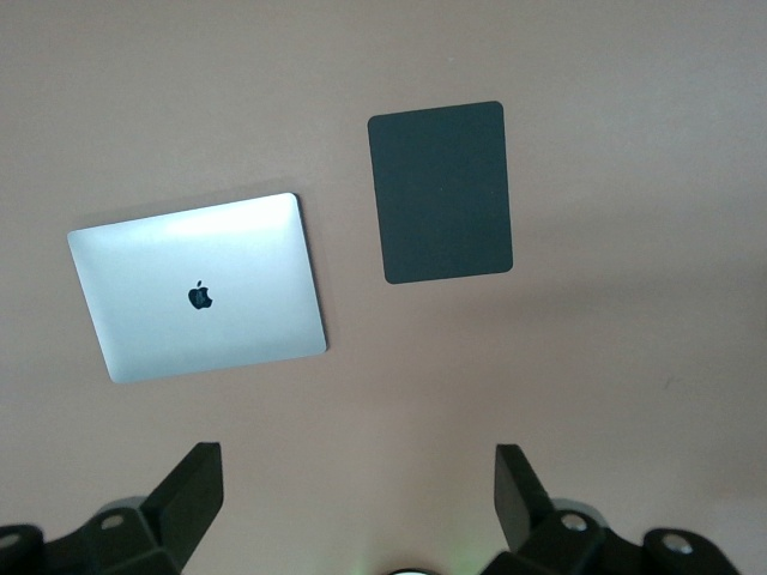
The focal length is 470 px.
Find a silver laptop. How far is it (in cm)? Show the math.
Position in the image: (195, 290)
Edge pixels: (90, 311), (311, 272)
Span in the image = √((311 − 90)² + (311 − 272)²) = 224 px
Real span ≈ 30.6 cm
Distance from the camera = focal length × real span / span in the image = 470 × 30.6 / 224 = 64.2 cm
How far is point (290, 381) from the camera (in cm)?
63.7
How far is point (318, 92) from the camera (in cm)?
55.9
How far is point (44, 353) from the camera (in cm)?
63.8
